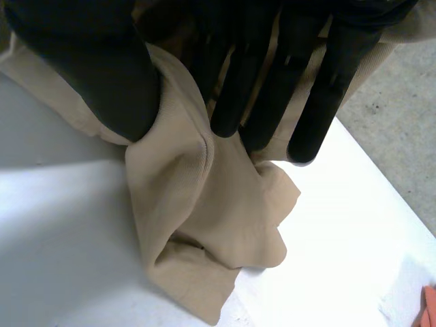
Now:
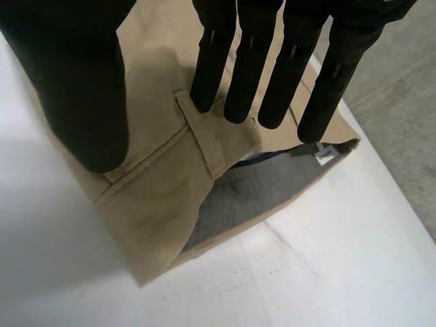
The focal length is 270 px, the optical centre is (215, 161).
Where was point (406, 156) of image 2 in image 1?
[349, 99]
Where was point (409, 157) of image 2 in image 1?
[351, 99]
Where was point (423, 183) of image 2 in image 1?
[366, 121]
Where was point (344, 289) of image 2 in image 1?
[300, 241]
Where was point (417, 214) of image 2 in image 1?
[366, 150]
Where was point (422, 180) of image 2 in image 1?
[365, 119]
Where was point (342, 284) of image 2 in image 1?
[297, 238]
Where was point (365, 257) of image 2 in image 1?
[317, 206]
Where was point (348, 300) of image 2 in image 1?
[304, 250]
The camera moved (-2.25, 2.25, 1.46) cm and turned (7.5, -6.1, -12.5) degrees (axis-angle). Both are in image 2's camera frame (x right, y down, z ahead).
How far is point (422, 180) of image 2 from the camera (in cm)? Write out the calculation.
In image 1: (365, 119)
Lens distortion: small
Corrected for the turn = (365, 119) rotated by (-7.5, 6.1, 12.5) degrees = (406, 192)
Parallax in x = 406 - 422 = -16 px
Pixels from centre = 406 - 215 = 191 px
Depth = (focal length × move right - pixels from centre × move ahead) / parallax = (270 × (-2.25) - 191 × 1.46) / (-16) = (-607.5 - 278.86) / (-16) = -886.36 / (-16) = 55.4 cm
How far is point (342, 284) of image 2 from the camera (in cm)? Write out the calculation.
In image 1: (297, 238)
Lens distortion: small
Corrected for the turn = (297, 238) rotated by (-7.5, 6.1, 12.5) degrees = (310, 303)
Parallax in x = 310 - 342 = -32 px
Pixels from centre = 310 - 215 = 95 px
Depth = (focal length × move right - pixels from centre × move ahead) / parallax = (270 × (-2.25) - 95 × 1.46) / (-32) = (-607.5 - 138.7) / (-32) = -746.2 / (-32) = 23.3 cm
